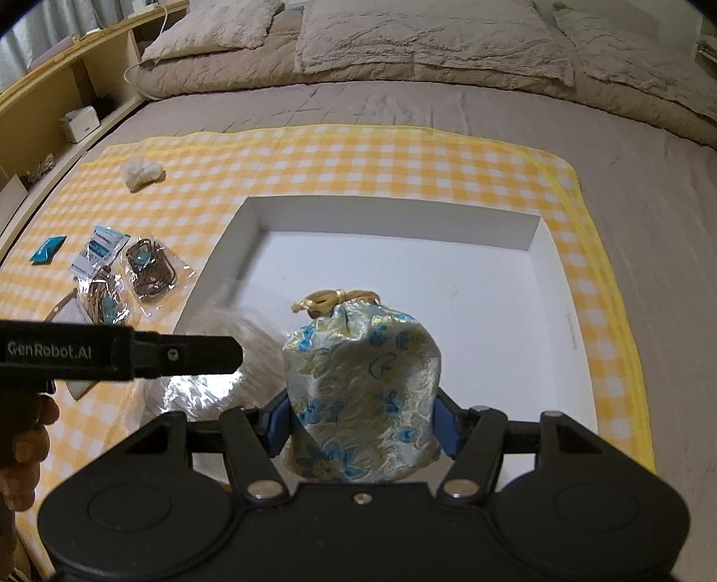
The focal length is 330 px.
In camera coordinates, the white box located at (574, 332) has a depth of 226 mm.
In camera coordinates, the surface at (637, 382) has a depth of 237 mm.
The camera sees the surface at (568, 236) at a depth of 348 mm.
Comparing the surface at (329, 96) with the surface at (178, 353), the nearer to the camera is the surface at (178, 353).
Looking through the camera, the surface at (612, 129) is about 529 mm away.
